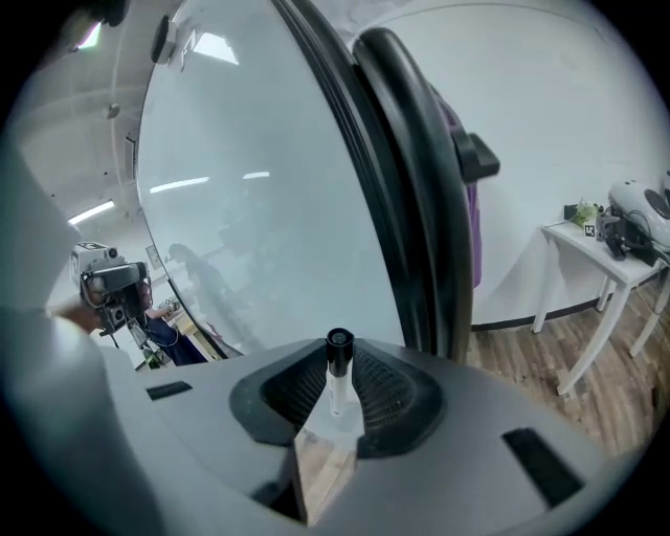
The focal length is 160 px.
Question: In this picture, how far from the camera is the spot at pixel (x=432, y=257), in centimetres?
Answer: 6.1 cm

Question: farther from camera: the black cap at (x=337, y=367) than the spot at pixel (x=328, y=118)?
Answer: yes

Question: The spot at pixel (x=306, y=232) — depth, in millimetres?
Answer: 95 mm

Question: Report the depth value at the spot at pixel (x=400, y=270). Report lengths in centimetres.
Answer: 7.6 cm

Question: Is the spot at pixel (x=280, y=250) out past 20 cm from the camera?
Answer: no

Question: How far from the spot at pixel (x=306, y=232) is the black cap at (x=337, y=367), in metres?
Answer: 0.096 m

